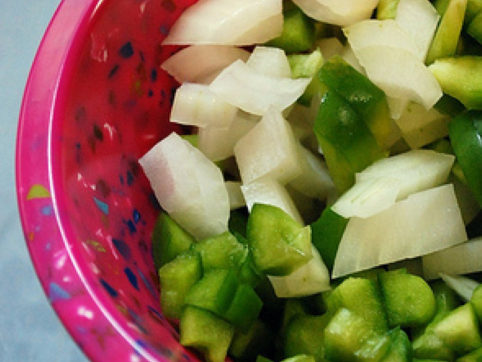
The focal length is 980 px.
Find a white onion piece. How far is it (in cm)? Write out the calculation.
Location: (402, 231)
Endpoints: (335, 258), (459, 209)
Apparent size = √((459 - 335)² + (258 - 209)²) = 133 px
Actual size ≈ 2.6 cm
Distance from the camera = focal length · actual size / apparent size = 980 · 2.6 / 133 = 19.2 cm
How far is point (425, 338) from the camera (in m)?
0.18
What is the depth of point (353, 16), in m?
0.21
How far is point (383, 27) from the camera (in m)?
0.20
